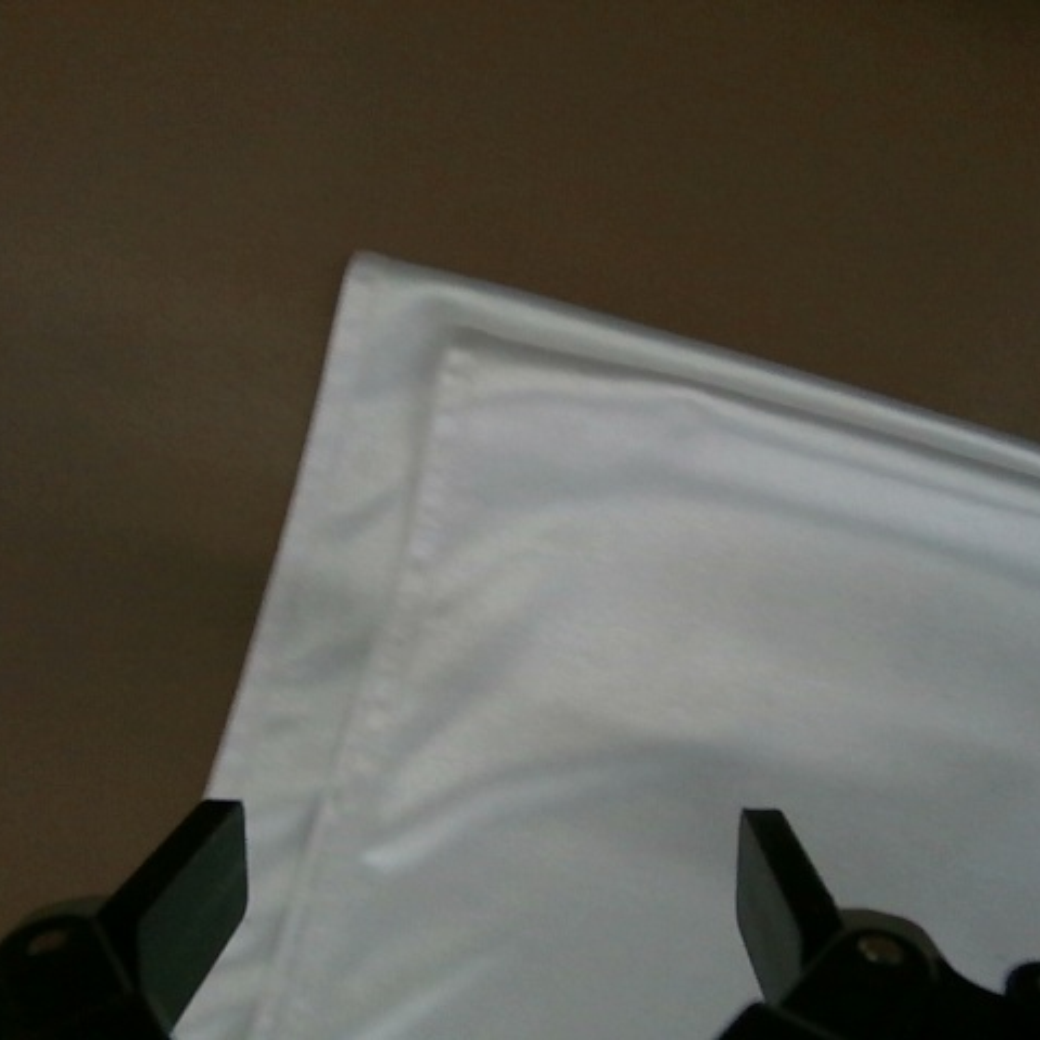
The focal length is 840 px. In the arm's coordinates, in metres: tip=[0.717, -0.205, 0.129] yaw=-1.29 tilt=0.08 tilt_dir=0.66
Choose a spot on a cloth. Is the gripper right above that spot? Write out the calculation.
Cloth: pixel (618, 583)
Going straight down, the gripper lands at: (528, 703)
Error right in the picture ≈ 0.032 m
Error up in the picture ≈ 0.042 m
Picture right, in the arm's axes = (cos(yaw), sin(yaw)) = (cos(-1.29), sin(-1.29)) = (0.277, -0.961)
Picture up, in the arm's axes = (-sin(yaw), cos(yaw)) = (0.961, 0.277)
Move = error right × picture right + error up × picture up = 0.032 × (0.277, -0.961) + 0.042 × (0.961, 0.277) = (0.049, -0.019) m
New position = tip + move = (0.717, -0.205) + (0.049, -0.019) = (0.766, -0.224) m
Length of the move = √(0.049² + (-0.019)²) = 0.053 m
Lined up (within 0.02 m)? 0.053 ≥ 0.02, so no
